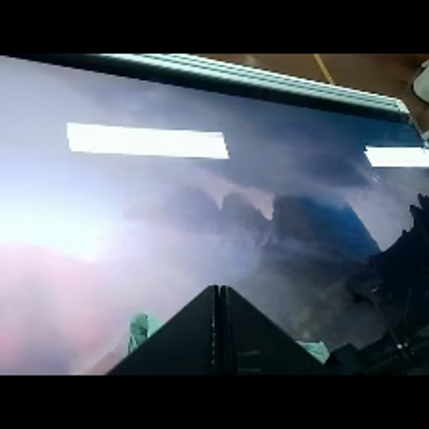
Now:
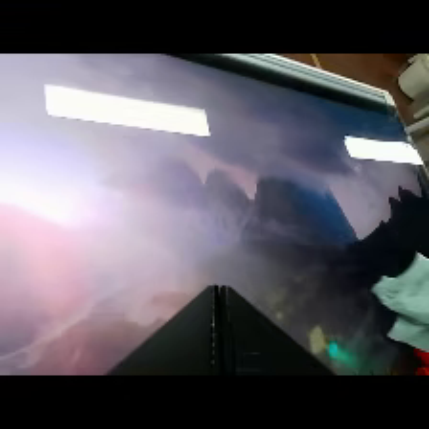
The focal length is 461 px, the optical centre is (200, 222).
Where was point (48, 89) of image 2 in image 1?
[71, 126]
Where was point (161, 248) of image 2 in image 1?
[183, 273]
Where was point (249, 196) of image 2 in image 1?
[267, 216]
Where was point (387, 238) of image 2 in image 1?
[411, 248]
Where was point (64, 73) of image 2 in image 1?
[82, 111]
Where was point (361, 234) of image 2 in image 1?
[383, 246]
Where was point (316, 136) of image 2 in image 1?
[332, 151]
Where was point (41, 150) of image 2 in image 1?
[63, 186]
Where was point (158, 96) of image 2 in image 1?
[172, 125]
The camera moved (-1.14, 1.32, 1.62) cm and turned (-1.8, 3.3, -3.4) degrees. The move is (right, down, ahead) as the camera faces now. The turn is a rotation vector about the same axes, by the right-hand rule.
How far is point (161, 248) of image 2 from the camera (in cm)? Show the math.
In image 1: (183, 273)
Lens distortion: small
With the camera's turn undone = (183, 273) rotated by (1.8, -3.3, 3.4) degrees = (154, 257)
Disparity in y = 257 - 248 = 9 px, too small to triangulate
Depth by eye ~ 61.2 cm
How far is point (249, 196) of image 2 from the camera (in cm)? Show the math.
In image 1: (267, 216)
Lens distortion: small
With the camera's turn undone = (267, 216) rotated by (1.8, -3.3, 3.4) degrees = (241, 205)
Disparity in y = 205 - 196 = 9 px, too small to triangulate
Depth by eye ~ 74.3 cm
